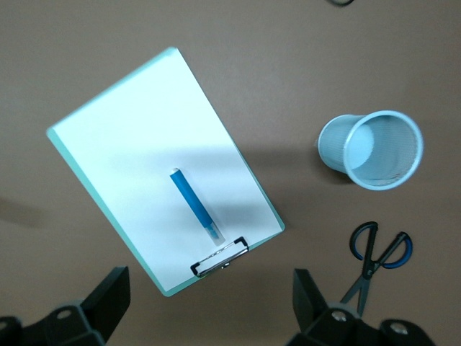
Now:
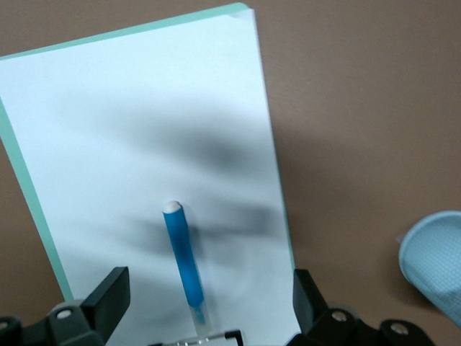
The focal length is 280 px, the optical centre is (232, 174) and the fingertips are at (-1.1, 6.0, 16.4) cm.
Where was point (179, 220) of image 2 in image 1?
[179, 176]
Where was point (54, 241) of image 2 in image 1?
[116, 218]
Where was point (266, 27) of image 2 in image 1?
[189, 55]
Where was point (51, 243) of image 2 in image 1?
[114, 219]
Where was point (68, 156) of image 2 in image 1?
[109, 164]
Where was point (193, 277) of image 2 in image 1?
[199, 207]
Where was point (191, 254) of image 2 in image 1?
[194, 194]
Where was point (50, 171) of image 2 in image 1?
[101, 176]
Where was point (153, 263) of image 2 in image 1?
[174, 208]
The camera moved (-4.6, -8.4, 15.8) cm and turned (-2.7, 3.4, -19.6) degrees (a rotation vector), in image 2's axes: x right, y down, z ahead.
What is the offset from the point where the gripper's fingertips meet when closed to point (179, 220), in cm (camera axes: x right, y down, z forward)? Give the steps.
Same point in image 1: (179, 176)
Lens distortion: small
With the camera's turn undone = (179, 176) rotated by (2.7, -3.4, 19.6) degrees = (166, 142)
Disparity in y = 142 - 220 = -78 px
Pixels from centre = 142 - 174 = -32 px
Depth = (focal length * move down - pixels from centre * move ahead) / disparity = (280 * (-8.4) - (-32) * 15.8) / (-78) = (-2352 - (-505.6)) / (-78) = -1846.4 / (-78) = 23.7 cm
Right of the camera = (x - centre x) * depth / focal length = (179 - 232) * 23.7 / 280 = -4.5 cm
Down from the camera = (y - centre y) * depth / focal length = (220 - 174) * 23.7 / 280 = 3.9 cm
From the fingertips = (right, down, depth) - fingertips = (-4.5, 3.9, 23.7) - (-1.1, 6.0, 16.4) = (-3.4, -2.1, 7.3) cm
Would closing now pinch that exact spot? no
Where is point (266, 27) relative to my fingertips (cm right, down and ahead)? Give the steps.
Same point in image 1: (189, 55)
Lens distortion: small
With the camera's turn undone = (189, 55) rotated by (2.7, -3.4, 19.6) degrees = (217, 28)
Disparity in x = 217 - 266 = -49 px
Pixels from centre = 217 - 232 = -15 px
Depth = (focal length * move right - pixels from centre * move ahead) / disparity = (280 * (-4.6) - (-15) * 15.8) / (-49) = (-1288 - (-237)) / (-49) = -1051 / (-49) = 21.4 cm
Right of the camera = (x - centre x) * depth / focal length = (266 - 232) * 21.4 / 280 = 2.6 cm
Down from the camera = (y - centre y) * depth / focal length = (27 - 174) * 21.4 / 280 = -11.2 cm
From the fingertips = (right, down, depth) - fingertips = (2.6, -11.2, 21.4) - (-1.1, 6.0, 16.4) = (3.7, -17.2, 5.0) cm
Would closing now pinch that exact spot? no
